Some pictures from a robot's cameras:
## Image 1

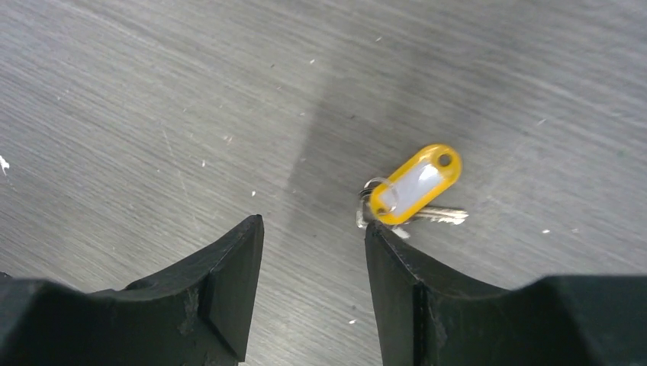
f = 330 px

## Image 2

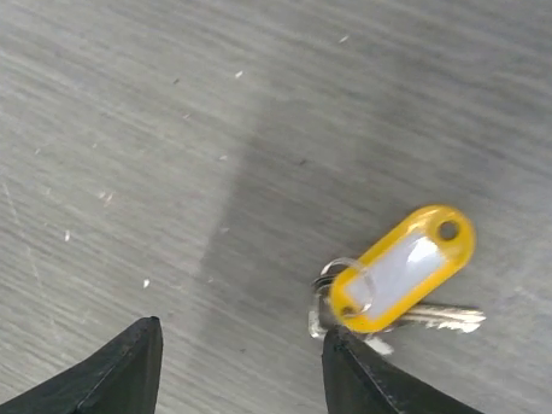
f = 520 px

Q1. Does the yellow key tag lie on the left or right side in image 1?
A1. Right.

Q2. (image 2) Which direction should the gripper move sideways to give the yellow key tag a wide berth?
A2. Left.

